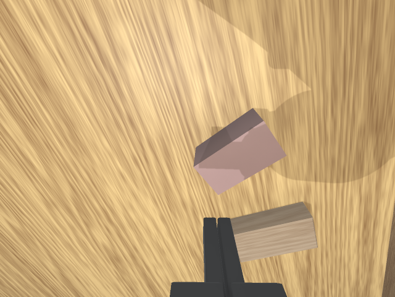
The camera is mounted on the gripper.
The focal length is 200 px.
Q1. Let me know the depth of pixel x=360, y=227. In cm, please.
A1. about 25.3cm

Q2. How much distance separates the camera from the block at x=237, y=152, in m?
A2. about 0.169m

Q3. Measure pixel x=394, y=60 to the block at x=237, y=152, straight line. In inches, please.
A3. about 6.2in

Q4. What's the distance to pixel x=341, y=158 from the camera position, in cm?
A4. about 21.3cm

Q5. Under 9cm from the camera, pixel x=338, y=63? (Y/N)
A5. N

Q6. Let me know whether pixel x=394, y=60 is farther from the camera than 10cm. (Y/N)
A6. Y

